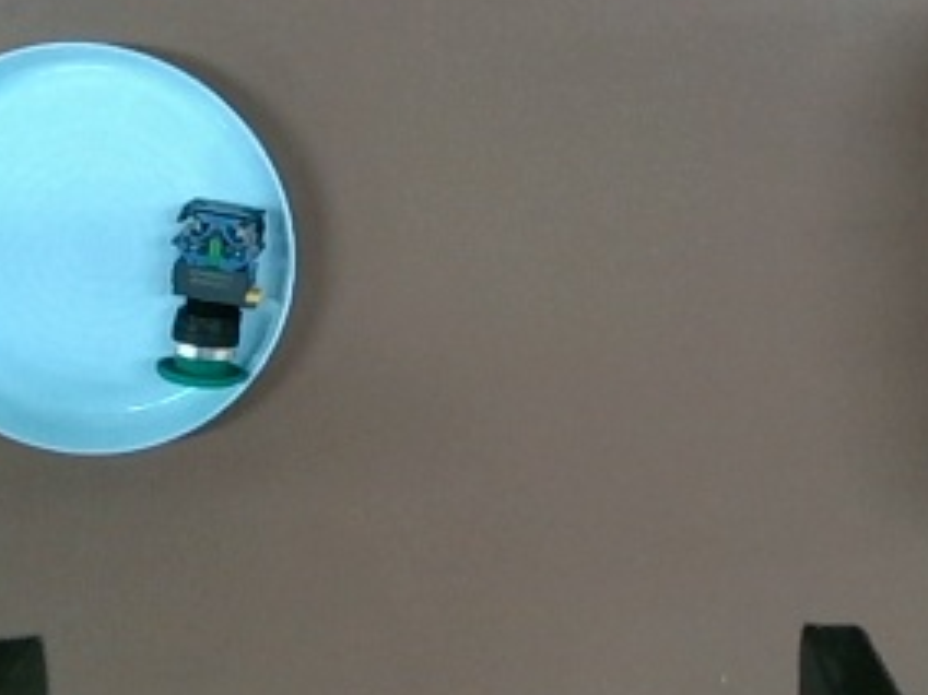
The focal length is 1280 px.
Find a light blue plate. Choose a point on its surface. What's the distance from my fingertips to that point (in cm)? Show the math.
Where the fingertips would meet: at (432, 651), depth ≈ 16.4 cm
Light blue plate: at (31, 191), depth ≈ 57.0 cm
Forward = object depth - fingertip depth = 57.0 - 16.4 = 40.6 cm
Right of the fingertips ≈ -20.6 cm
Down from the fingertips ≈ -5.3 cm
Distance = sqrt(forward^2 + right^2 + down^2) = sqrt(40.6^2 + (-20.6)^2 + (-5.3)^2) = 45.8 cm
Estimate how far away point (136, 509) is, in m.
0.60
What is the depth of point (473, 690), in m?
0.61
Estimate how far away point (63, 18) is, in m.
0.56
